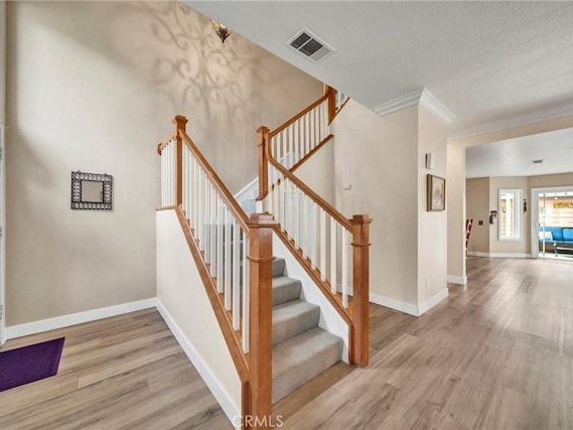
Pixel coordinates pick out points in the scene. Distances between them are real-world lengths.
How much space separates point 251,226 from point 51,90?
306 cm

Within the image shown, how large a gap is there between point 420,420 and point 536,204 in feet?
29.7

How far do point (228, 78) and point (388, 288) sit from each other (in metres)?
4.01

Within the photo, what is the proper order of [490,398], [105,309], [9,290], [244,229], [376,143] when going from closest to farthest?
[244,229], [490,398], [9,290], [105,309], [376,143]

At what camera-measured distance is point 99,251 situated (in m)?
2.94

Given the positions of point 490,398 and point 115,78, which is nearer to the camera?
point 490,398

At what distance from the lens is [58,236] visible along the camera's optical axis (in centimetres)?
272

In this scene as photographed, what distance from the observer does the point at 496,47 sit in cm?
227

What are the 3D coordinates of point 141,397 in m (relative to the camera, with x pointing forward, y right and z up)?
(1.72, -1.01, -1.26)

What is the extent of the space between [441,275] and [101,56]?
5312 millimetres

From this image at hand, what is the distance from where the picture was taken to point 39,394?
172 centimetres

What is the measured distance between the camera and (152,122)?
334 cm

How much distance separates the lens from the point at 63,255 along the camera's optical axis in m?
2.74

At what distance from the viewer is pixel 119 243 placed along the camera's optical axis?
308cm

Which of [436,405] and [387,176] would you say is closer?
[436,405]

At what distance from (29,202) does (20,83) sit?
1.24m

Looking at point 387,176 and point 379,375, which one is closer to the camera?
point 379,375

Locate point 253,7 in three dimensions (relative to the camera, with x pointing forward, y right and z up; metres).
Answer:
(1.73, -0.23, 1.41)

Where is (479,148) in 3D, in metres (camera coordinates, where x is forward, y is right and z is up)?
(4.92, 3.58, 1.24)

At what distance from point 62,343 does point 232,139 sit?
3294 millimetres

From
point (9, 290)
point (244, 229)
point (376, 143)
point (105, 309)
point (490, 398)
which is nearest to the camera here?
point (244, 229)

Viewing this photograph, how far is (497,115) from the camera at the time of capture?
3798 millimetres

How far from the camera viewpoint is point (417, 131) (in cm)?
312
